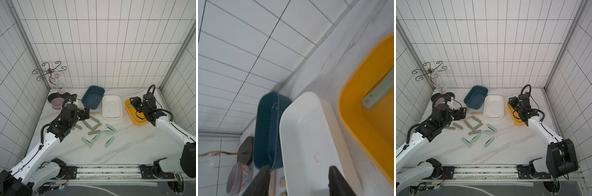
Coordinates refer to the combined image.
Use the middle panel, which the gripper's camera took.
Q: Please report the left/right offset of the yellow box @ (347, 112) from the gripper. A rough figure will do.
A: right 9 centimeters
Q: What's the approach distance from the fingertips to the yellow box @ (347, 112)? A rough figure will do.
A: ~13 centimeters
